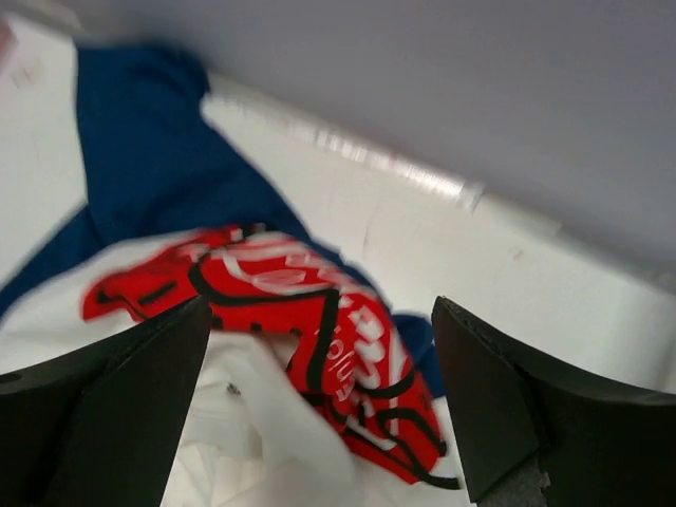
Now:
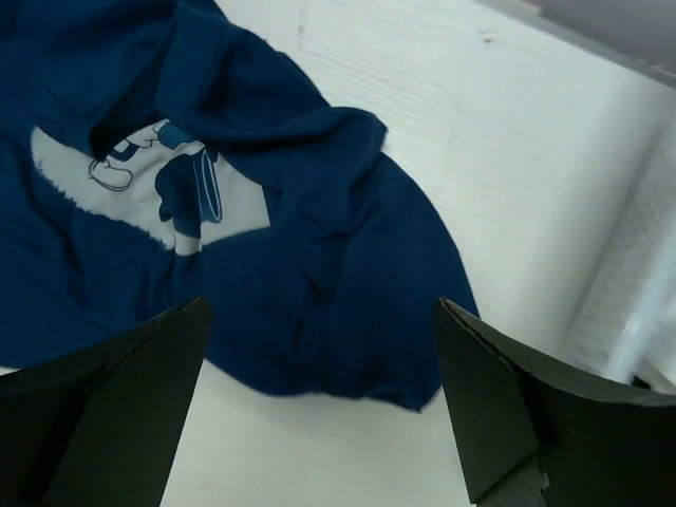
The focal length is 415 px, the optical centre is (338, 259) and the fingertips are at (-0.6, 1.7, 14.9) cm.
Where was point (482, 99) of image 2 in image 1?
[514, 301]
